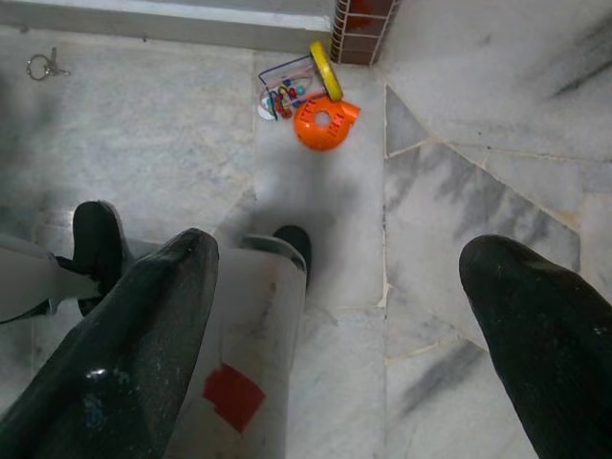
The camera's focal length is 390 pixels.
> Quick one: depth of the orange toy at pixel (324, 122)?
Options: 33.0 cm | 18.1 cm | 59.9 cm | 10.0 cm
59.9 cm
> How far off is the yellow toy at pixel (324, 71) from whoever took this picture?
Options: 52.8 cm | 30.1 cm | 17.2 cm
52.8 cm
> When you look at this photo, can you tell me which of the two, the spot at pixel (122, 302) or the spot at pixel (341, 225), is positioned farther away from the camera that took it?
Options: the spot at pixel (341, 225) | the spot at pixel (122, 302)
the spot at pixel (341, 225)
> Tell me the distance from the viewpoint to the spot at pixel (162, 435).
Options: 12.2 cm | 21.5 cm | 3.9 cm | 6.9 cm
6.9 cm
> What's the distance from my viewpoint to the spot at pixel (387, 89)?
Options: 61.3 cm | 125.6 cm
61.3 cm
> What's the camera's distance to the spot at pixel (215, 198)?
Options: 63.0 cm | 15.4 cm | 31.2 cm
63.0 cm
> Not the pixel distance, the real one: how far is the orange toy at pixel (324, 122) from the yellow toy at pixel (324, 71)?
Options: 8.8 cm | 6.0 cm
8.8 cm
